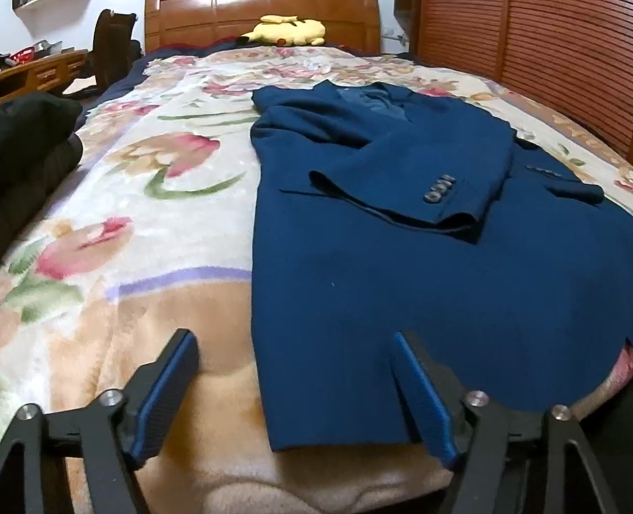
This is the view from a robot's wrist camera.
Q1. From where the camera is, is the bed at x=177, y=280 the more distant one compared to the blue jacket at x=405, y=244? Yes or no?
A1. No

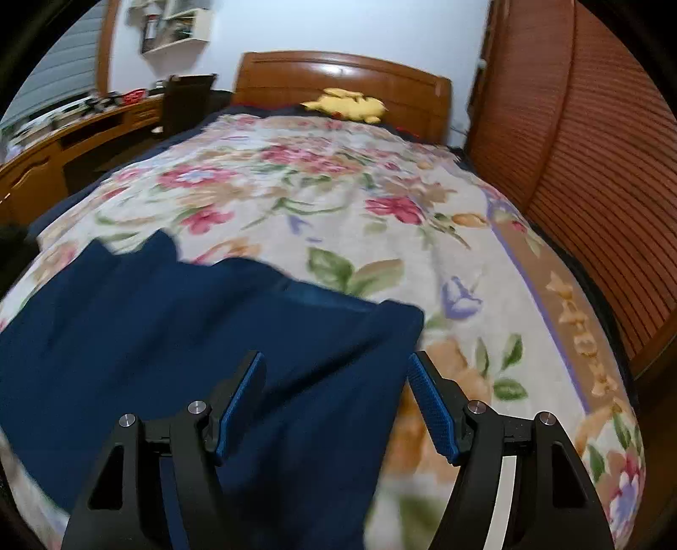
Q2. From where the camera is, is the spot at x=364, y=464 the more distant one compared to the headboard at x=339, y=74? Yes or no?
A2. No

